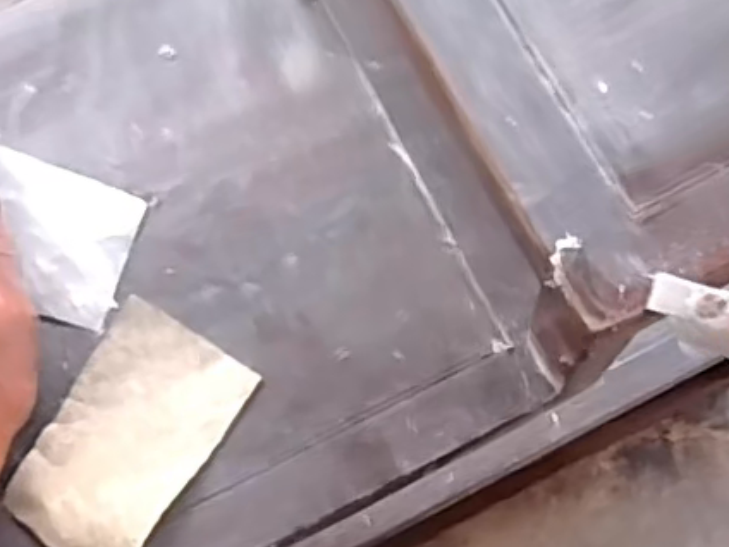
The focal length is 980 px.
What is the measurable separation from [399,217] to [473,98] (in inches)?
4.89

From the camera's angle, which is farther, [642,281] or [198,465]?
[198,465]

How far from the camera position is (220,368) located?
45.2cm

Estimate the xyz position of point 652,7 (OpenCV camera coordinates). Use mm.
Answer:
(107, -98, 359)

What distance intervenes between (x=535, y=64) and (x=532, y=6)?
24 millimetres

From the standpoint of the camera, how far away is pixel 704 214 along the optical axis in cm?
33.5

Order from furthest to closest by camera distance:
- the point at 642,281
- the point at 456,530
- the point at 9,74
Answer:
1. the point at 456,530
2. the point at 9,74
3. the point at 642,281

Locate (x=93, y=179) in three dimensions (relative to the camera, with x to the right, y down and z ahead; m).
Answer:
(-0.130, -0.045, 0.475)

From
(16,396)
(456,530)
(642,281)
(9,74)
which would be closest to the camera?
(642,281)

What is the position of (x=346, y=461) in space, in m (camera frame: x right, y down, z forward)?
(-0.008, 0.084, 0.435)

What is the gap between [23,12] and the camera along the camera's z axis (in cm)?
51.4

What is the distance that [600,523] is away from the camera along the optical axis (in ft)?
5.369

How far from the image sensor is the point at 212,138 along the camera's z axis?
1.585ft

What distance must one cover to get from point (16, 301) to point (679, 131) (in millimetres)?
285

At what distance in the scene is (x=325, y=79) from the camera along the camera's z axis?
491 millimetres

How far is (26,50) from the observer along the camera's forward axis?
507 mm

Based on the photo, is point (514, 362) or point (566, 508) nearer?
point (514, 362)

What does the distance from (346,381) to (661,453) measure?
138.2 cm

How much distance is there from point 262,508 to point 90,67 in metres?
0.239

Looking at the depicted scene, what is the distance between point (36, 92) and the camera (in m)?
0.498

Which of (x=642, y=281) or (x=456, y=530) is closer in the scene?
(x=642, y=281)

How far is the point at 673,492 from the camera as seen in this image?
169.0 centimetres
